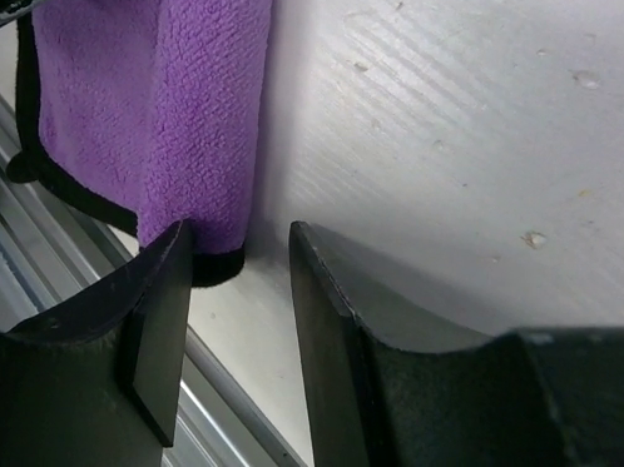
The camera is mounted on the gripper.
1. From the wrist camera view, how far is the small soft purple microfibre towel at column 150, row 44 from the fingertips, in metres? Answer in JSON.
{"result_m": 0.066}
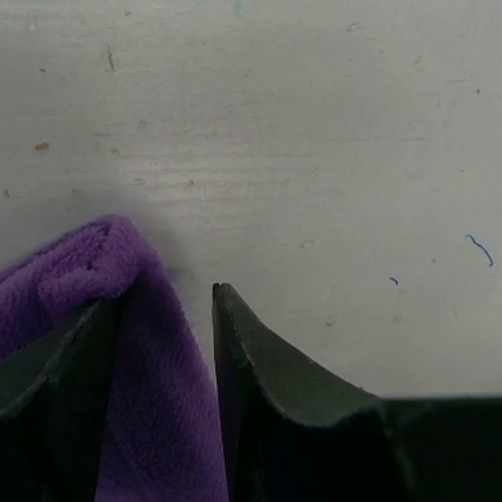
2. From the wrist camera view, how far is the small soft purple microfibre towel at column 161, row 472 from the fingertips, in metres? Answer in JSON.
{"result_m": 0.063}
